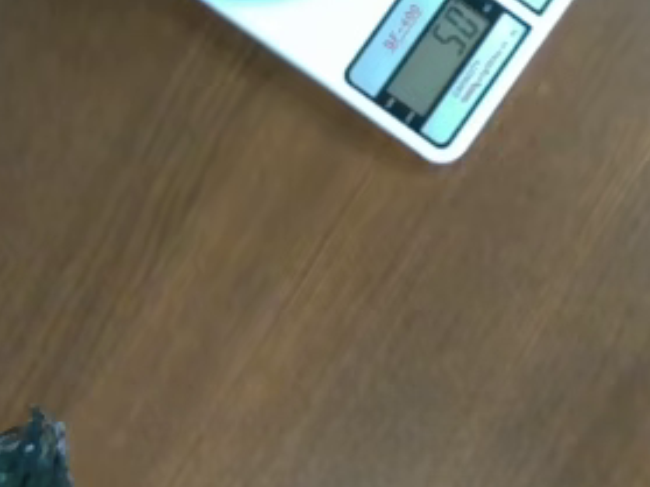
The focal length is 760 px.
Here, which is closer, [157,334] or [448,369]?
[448,369]

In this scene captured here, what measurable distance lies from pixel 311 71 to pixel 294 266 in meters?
0.089

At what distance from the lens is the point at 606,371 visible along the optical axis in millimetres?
331

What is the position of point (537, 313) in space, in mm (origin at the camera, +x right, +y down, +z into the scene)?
(97, 32, 336)

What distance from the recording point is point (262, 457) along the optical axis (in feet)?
1.170

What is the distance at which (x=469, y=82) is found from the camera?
1.069 feet

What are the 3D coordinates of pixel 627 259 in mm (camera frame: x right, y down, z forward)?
(137, 8, 329)

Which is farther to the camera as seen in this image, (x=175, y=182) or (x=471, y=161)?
(x=175, y=182)

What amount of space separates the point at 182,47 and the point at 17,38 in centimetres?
8.1

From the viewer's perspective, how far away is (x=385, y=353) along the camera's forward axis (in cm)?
34.7

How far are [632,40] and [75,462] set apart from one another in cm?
32.2

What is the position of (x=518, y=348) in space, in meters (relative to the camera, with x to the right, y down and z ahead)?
(0.088, 0.048, 0.337)

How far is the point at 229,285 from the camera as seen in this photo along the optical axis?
360mm

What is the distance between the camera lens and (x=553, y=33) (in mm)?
335

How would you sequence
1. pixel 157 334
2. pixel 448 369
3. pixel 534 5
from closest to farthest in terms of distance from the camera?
pixel 534 5, pixel 448 369, pixel 157 334

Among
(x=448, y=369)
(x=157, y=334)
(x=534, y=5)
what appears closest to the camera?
(x=534, y=5)

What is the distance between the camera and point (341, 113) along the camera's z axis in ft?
1.154

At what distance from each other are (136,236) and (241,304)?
2.31 inches

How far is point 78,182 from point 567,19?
0.790 feet

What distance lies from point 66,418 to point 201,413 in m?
0.063

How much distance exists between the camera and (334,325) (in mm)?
351

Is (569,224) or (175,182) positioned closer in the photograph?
(569,224)

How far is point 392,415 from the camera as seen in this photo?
347 mm
